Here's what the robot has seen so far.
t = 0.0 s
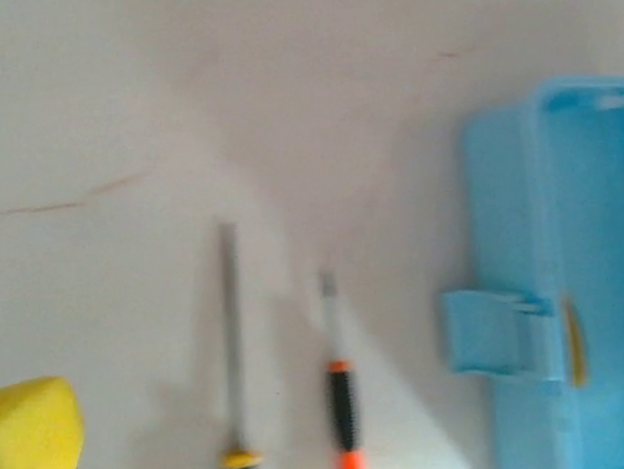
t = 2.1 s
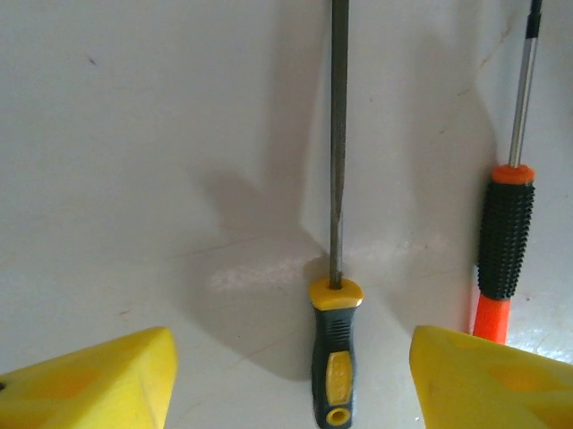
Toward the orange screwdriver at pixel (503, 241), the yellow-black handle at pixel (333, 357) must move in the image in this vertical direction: up.
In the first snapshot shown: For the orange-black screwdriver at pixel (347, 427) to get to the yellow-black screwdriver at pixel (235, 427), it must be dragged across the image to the left.
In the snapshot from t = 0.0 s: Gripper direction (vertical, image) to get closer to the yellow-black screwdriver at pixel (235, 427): down.
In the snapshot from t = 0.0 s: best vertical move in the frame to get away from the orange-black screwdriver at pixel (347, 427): up
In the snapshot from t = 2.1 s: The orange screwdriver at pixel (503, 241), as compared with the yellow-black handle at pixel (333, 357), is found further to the right in the image.
